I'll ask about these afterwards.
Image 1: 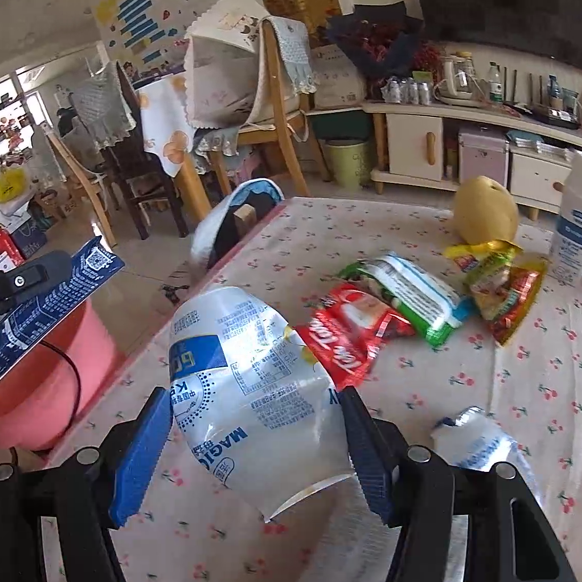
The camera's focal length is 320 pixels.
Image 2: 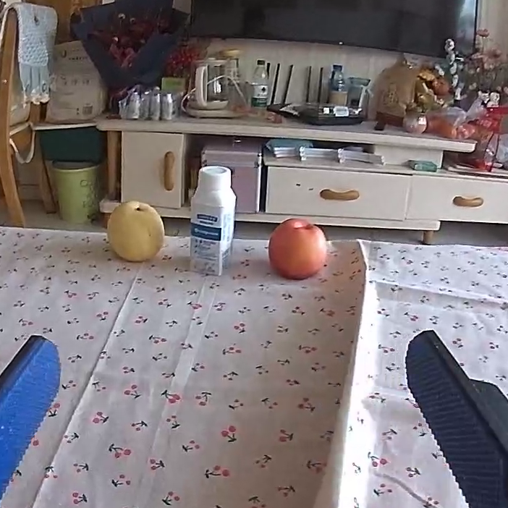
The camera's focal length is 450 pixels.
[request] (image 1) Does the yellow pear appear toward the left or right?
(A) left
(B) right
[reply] B
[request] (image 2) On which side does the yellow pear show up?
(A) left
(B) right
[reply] A
